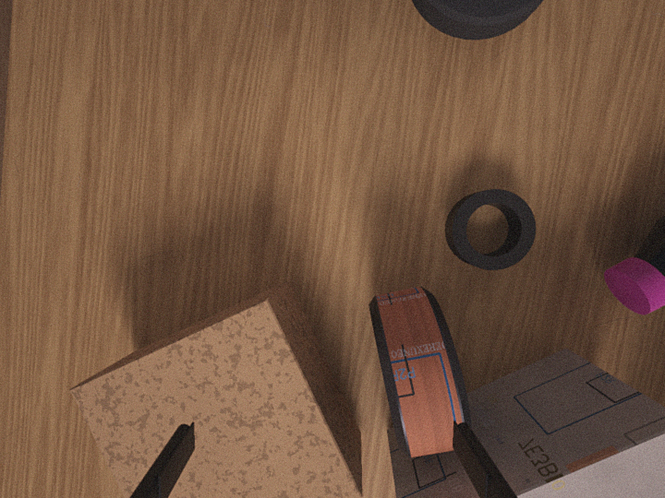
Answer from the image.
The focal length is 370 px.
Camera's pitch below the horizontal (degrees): 84
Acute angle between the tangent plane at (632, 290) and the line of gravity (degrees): 0
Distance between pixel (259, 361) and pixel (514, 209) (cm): 17
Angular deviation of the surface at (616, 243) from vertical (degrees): 90
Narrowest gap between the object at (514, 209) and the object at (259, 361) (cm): 11
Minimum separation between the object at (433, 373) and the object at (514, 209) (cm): 3
